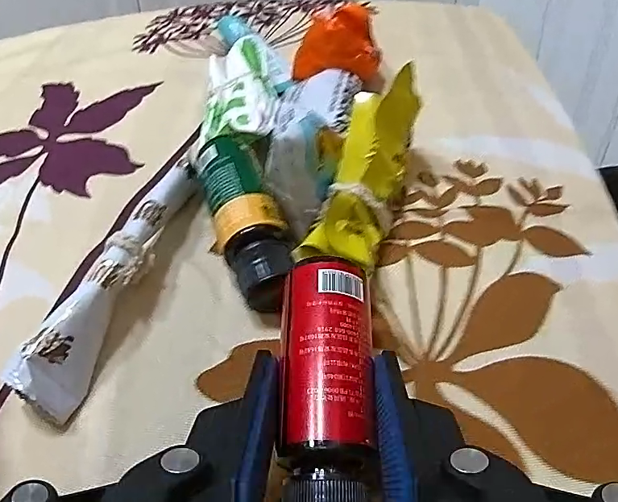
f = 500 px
Relative to the camera, pixel [563, 321] sits at a depth of 146 mm.
Along the camera's viewing axis, pixel [178, 335] is 155 mm out.
A straight line from pixel [495, 220] to pixel [479, 118] would be 70 mm long.
The estimated depth of pixel [495, 220] from the camera is 177 mm.
Pixel [1, 161] and pixel [178, 335] are 167 mm apart.
The estimated depth of pixel [516, 11] from the camera is 848 mm.
In the depth comparison of pixel [410, 39] and pixel [479, 118], the closer one is pixel [479, 118].
